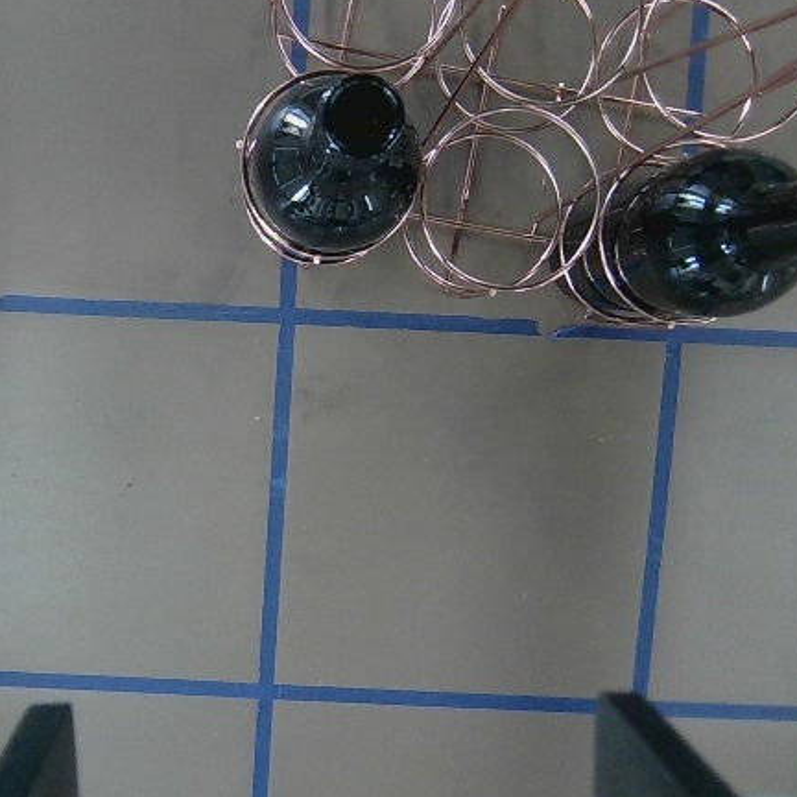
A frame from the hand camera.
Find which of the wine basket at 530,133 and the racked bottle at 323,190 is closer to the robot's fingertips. The racked bottle sits closer.
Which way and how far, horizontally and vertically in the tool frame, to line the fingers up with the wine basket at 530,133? The gripper should go 14.4 cm to the right and 18.5 cm up.
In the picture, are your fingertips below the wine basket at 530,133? Yes.
